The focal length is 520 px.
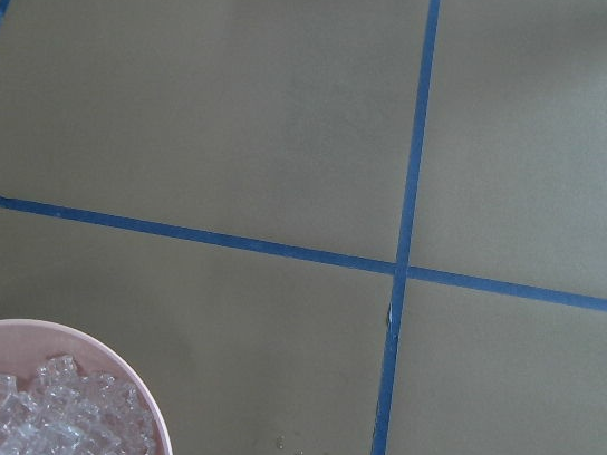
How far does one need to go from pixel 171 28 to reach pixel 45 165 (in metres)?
0.172

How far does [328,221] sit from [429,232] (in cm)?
8.5

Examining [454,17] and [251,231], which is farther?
[454,17]

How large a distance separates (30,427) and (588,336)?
0.424 metres

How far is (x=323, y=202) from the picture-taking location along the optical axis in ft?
1.449

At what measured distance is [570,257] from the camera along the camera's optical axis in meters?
0.437

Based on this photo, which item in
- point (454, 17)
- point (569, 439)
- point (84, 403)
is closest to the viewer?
point (84, 403)

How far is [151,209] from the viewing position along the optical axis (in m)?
0.434

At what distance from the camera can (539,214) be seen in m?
0.446

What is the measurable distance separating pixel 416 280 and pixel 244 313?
14.3 centimetres

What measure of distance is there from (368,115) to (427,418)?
0.260 m

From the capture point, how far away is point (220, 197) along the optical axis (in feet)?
1.440

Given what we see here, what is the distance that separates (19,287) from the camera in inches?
16.16

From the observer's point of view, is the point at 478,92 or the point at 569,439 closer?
the point at 569,439

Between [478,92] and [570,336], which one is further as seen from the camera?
[478,92]

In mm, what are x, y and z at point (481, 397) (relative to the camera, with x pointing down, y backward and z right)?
(132, -401, 138)

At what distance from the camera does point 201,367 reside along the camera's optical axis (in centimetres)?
39.8

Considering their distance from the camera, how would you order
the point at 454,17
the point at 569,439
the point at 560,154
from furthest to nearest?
1. the point at 454,17
2. the point at 560,154
3. the point at 569,439

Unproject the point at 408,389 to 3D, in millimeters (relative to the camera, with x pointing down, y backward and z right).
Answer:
(126, -401, 82)

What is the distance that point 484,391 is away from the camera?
15.85 inches

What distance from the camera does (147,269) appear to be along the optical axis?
419 mm

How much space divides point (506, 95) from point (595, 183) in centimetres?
10.9

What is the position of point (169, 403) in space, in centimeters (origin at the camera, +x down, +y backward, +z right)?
(13.5, -39.0, -10.3)
